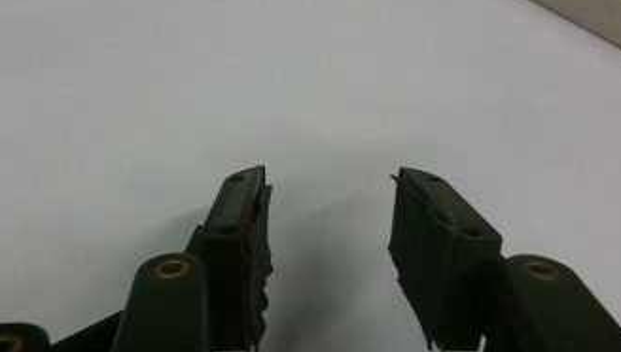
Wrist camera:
Please tell me the depth of point (568, 31) as seen from the camera. Give it in metres. 0.188
What's the z-distance of point (279, 264) from the camera? Give it in metres. 0.128
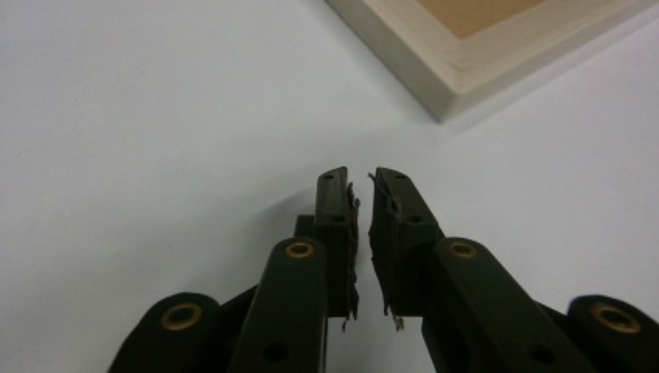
Please tell me the depth of point (599, 285) as seen from the camera. Give it in metres. 0.123
What's the z-distance of point (603, 83) from the camera? Give it in metres. 0.169
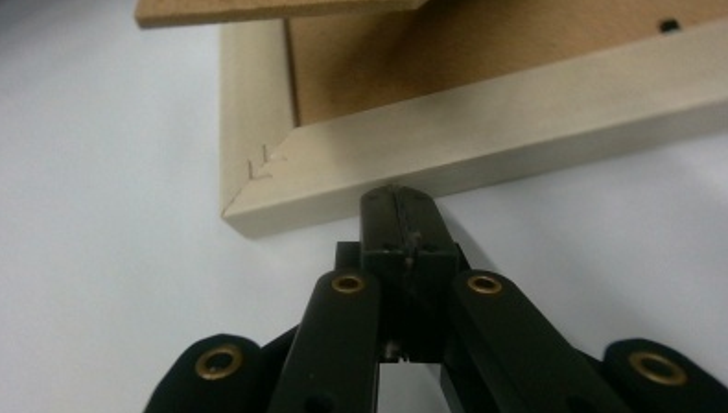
Please tell me the depth of point (465, 389) as seen from the camera. Give it in metres. 0.068
What's the z-distance of point (669, 155) from the camera? Give it in metres. 0.138
